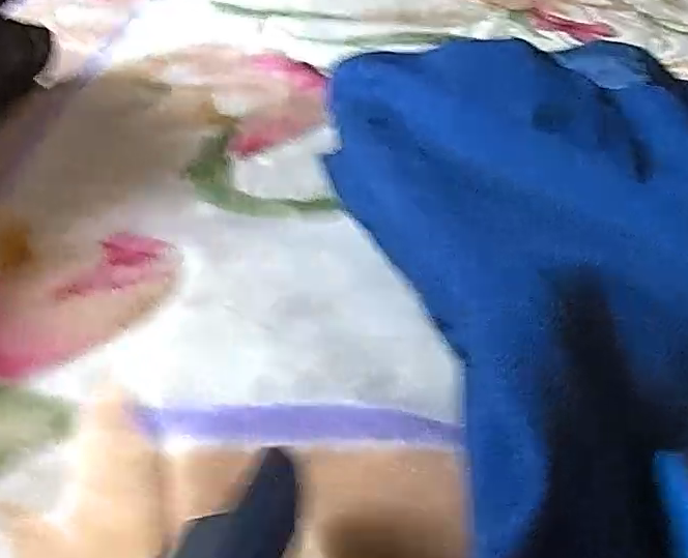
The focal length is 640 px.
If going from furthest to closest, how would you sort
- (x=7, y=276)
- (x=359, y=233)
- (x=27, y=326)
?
(x=359, y=233) → (x=7, y=276) → (x=27, y=326)

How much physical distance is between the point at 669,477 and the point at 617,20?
0.61m

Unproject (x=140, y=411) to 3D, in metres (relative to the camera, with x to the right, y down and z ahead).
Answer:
(-0.054, 0.033, 0.158)

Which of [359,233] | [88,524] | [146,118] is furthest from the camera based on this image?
[146,118]

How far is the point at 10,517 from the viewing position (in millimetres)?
132

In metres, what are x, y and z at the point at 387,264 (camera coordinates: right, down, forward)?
(0.015, -0.005, 0.228)

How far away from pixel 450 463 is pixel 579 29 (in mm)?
505

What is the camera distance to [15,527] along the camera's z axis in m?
0.13

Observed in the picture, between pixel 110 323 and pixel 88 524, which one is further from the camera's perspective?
pixel 110 323

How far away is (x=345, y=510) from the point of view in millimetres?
132

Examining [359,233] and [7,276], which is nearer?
[7,276]

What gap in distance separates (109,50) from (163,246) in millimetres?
249

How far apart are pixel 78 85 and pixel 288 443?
0.30 meters

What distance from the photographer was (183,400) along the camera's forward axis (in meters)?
0.16

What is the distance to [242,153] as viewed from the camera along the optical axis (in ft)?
0.97

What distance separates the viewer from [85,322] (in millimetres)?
190

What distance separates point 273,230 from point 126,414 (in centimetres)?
10.5

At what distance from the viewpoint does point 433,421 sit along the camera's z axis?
15.8 cm

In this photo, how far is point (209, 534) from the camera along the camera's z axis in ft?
0.29

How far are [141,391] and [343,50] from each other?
31.6cm

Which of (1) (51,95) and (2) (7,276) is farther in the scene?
(1) (51,95)

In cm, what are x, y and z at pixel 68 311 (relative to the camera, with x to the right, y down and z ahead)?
(-9.0, 0.9, 19.5)

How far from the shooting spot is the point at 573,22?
543 millimetres
